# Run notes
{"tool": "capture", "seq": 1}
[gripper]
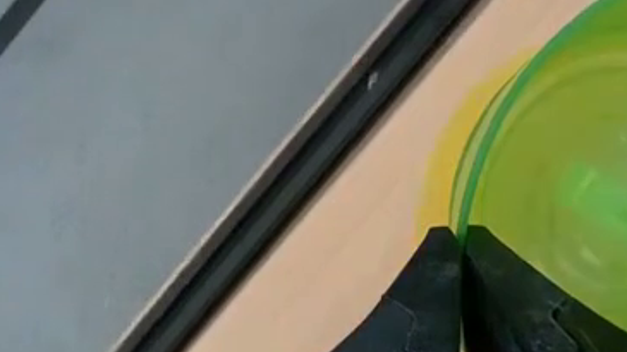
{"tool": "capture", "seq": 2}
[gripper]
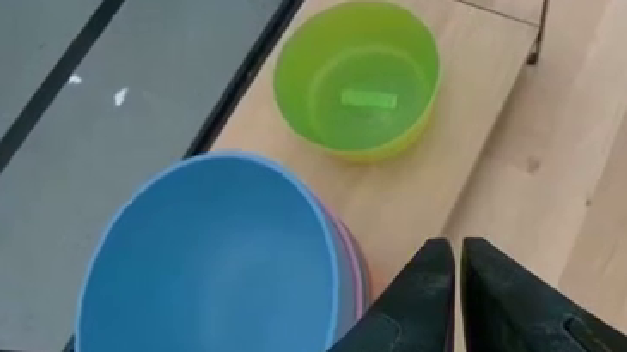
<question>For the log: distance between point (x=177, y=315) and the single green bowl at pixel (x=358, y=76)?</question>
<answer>21.9 cm.</answer>
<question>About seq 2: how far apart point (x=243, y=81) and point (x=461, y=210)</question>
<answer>22.3 cm.</answer>
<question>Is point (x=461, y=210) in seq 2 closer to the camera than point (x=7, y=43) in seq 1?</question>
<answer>Yep.</answer>
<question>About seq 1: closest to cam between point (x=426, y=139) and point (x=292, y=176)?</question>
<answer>Point (x=426, y=139).</answer>
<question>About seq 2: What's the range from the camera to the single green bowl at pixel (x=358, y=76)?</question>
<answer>44.0 cm.</answer>
